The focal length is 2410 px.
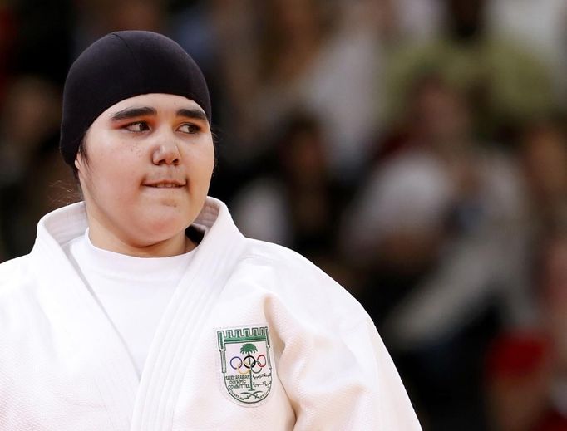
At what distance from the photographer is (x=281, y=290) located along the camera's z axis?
19.7ft

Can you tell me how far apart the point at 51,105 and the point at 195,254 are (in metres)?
7.19

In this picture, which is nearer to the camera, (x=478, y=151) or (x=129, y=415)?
(x=129, y=415)

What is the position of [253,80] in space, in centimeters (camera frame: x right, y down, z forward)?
(-18, -79, 1408)

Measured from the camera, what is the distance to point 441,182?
12969 mm

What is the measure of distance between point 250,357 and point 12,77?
7.98m

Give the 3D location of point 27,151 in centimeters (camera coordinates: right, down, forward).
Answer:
(-137, -34, 1292)

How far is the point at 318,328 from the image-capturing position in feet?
19.4

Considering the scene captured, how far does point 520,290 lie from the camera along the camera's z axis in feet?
41.8

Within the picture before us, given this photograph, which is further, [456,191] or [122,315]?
[456,191]

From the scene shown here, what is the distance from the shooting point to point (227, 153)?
13500mm

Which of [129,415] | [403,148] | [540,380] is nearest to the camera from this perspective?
[129,415]

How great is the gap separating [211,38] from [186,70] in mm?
8045

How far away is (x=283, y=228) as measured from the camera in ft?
41.7

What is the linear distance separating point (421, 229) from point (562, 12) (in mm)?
2017

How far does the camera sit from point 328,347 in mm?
5891

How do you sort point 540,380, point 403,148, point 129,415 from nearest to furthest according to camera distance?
1. point 129,415
2. point 540,380
3. point 403,148

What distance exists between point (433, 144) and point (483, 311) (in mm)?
1114

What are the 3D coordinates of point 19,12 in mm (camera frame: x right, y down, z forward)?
(-1492, -1151, 13648)

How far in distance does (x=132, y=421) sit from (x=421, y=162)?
7711mm

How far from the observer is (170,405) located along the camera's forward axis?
564cm

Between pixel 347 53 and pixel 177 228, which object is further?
pixel 347 53

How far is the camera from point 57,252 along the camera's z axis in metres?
6.15
